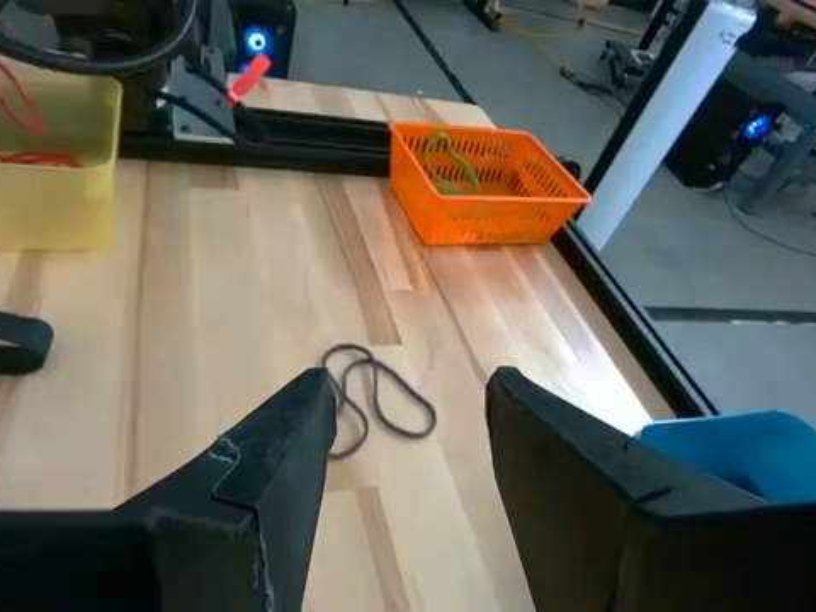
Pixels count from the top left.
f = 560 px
1. Can I get the width of the orange basket?
0.165 m
2. distance camera the orange basket
0.445 m
